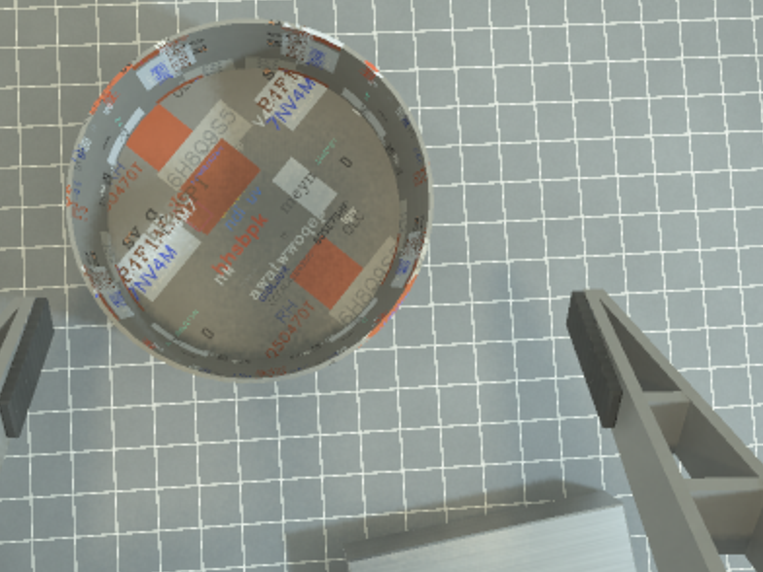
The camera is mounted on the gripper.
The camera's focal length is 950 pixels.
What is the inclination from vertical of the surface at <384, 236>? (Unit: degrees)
89

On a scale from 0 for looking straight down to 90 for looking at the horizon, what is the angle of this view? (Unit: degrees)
7

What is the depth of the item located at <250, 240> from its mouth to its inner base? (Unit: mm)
41

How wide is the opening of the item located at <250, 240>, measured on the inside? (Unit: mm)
76

